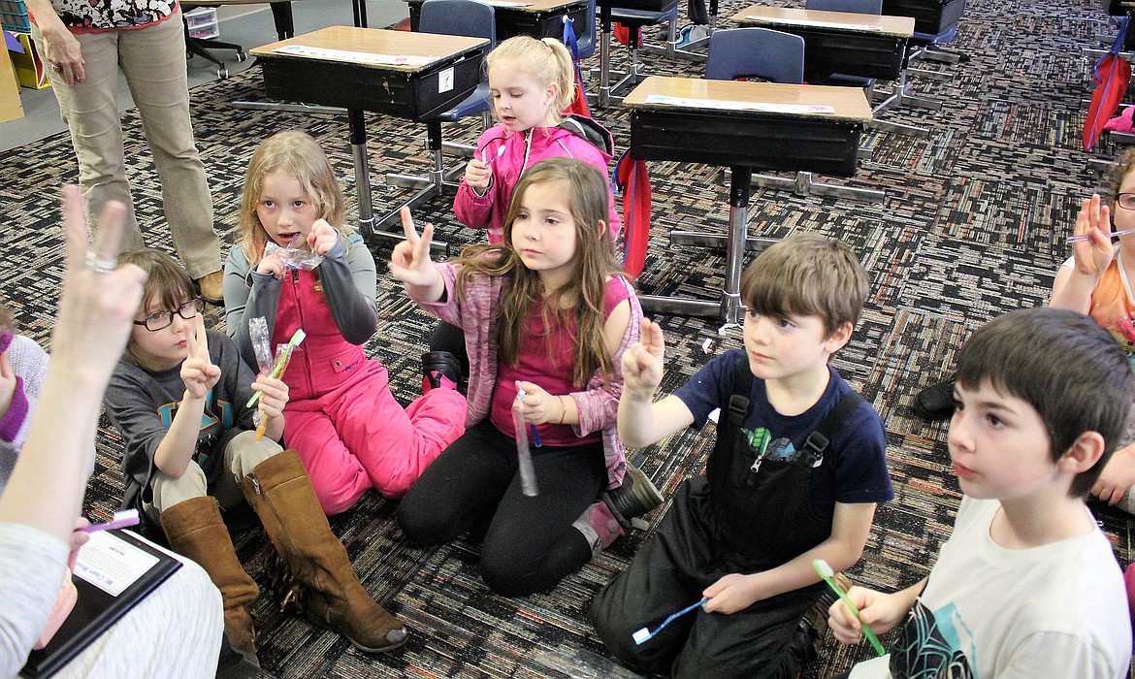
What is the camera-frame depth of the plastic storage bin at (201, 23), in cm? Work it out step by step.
Opposite edges: (183, 18), (218, 18)
Actual size across the view: about 23.4 cm
Apparent size = 218 - 183 = 35 px
Focal length: about 880 px
Depth = focal length * actual size / apparent size = 880 * 23.4 / 35 = 588.3 cm
